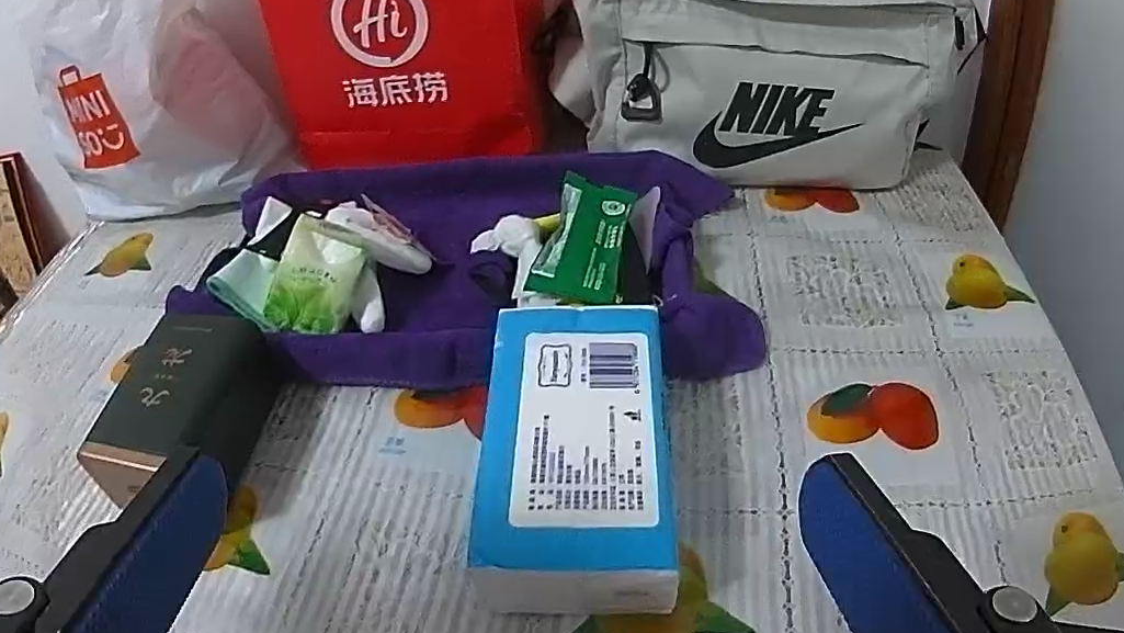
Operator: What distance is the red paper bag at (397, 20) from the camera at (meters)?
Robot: Roughly 0.524 meters.
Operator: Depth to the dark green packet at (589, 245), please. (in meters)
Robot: Roughly 0.440 meters.
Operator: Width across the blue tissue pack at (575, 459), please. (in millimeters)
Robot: Roughly 88 millimeters.
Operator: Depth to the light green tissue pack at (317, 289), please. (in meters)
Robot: Roughly 0.430 meters.
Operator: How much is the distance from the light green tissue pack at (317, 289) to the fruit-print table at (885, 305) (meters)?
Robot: Roughly 0.391 meters.
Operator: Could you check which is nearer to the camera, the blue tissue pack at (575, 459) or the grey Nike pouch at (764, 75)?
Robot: The blue tissue pack.
